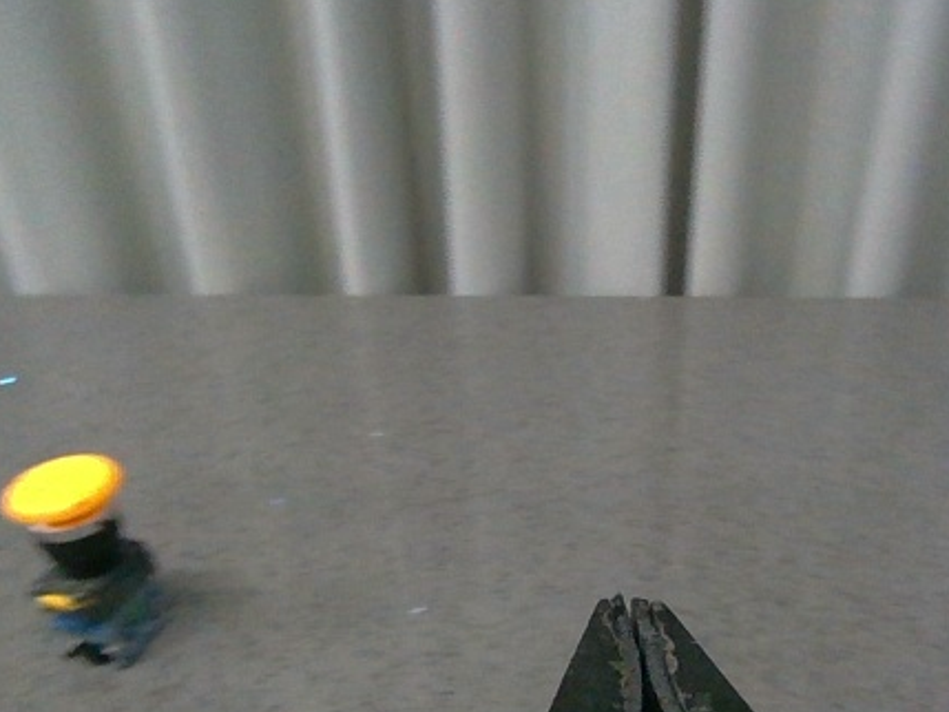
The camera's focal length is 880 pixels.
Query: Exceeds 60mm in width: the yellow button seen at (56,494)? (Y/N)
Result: N
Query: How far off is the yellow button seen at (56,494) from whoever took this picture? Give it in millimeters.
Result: 306mm
